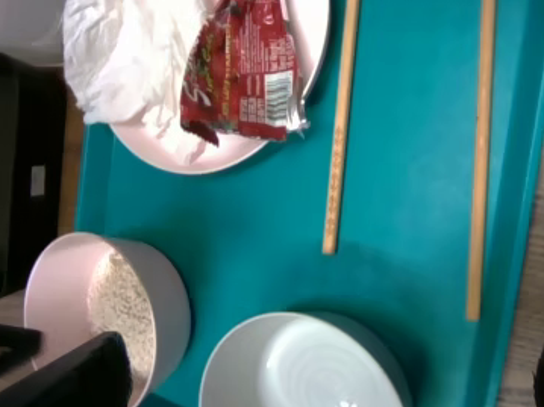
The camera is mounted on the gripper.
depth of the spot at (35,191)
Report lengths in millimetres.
392 millimetres
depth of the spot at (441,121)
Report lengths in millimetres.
250 millimetres
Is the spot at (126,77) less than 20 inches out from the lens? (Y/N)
Y
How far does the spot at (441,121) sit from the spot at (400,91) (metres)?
0.028 metres
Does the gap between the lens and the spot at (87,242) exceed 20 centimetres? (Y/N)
Y
